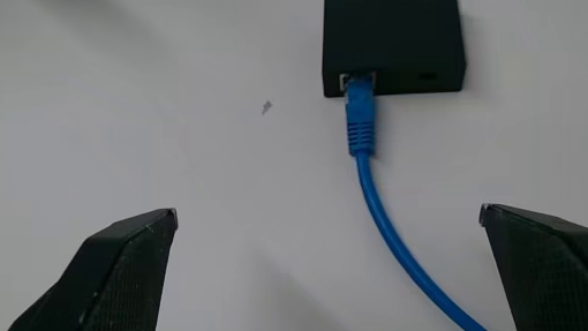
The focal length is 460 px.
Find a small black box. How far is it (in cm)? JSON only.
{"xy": [398, 31], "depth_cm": 18.1}
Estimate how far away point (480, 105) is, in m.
0.180
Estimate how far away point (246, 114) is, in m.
0.198
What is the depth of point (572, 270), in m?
0.070
